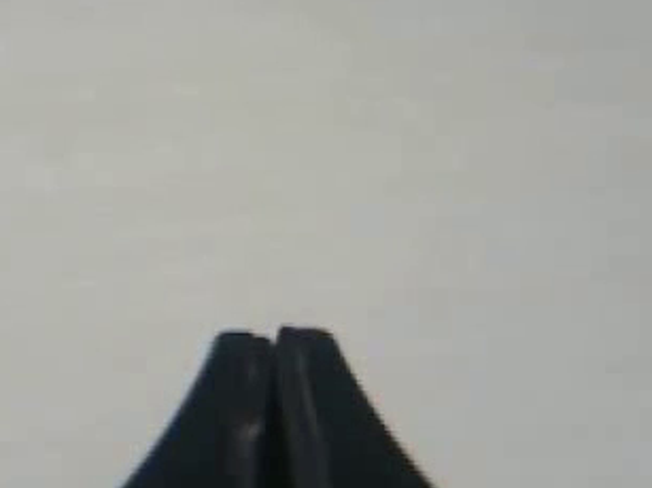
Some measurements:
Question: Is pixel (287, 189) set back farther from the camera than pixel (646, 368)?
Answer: Yes.

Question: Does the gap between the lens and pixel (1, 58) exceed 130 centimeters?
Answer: No.

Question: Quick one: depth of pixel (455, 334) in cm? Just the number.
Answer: 40

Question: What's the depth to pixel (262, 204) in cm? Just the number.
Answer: 45

